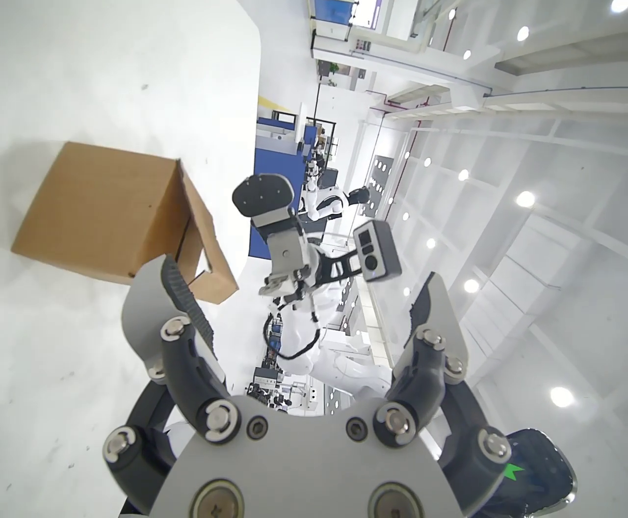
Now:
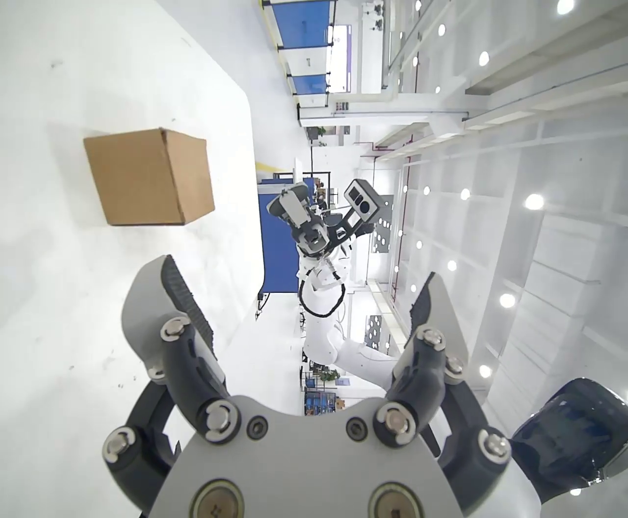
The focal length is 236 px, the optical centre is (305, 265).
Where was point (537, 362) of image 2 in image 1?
[481, 345]
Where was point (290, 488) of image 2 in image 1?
on the gripper
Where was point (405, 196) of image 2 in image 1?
[405, 163]
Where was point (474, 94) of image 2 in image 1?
[503, 70]
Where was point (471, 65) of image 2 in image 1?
[508, 37]
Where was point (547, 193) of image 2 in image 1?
[540, 193]
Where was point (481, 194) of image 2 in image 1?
[478, 179]
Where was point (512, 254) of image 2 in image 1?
[489, 244]
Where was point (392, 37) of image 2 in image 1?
out of view
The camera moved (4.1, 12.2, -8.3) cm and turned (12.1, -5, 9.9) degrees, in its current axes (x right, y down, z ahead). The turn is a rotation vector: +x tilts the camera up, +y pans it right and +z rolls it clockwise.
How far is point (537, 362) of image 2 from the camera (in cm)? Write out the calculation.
Same point in image 1: (481, 345)
Lens distortion: too large to triangulate
Estimated depth ≈ 614.5 cm
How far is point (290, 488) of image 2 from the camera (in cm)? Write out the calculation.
Same point in image 1: it moves with the camera, so can't triangulate
Estimated depth ≈ 4.8 cm
